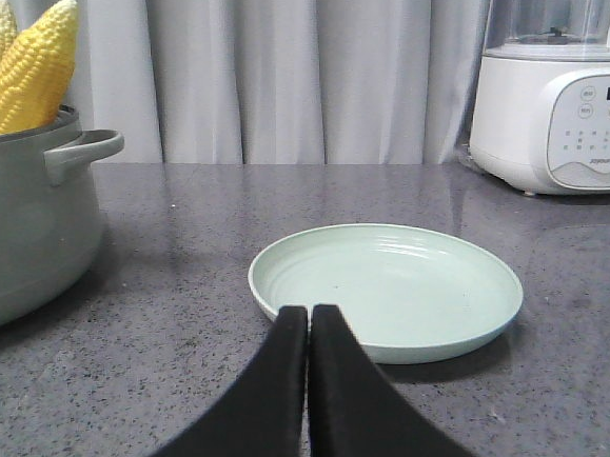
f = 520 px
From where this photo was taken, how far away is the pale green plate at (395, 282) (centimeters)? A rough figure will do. Somewhere near 42 cm.
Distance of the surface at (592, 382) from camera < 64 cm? yes
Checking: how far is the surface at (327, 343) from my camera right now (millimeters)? 97 mm from the camera.
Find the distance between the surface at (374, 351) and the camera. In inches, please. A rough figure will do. 12 in, roughly.
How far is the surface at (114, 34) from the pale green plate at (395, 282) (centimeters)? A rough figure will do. It comes to 56 cm.
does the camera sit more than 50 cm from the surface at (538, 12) yes
